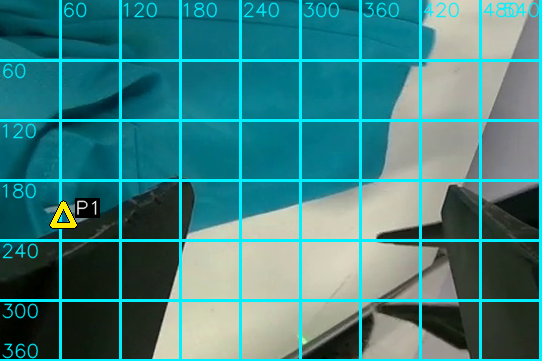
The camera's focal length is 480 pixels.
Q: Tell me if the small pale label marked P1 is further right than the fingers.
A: No
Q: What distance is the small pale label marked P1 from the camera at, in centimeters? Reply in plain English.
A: In this image, the depth of the small pale label marked P1 is roughly 22.8 cm.
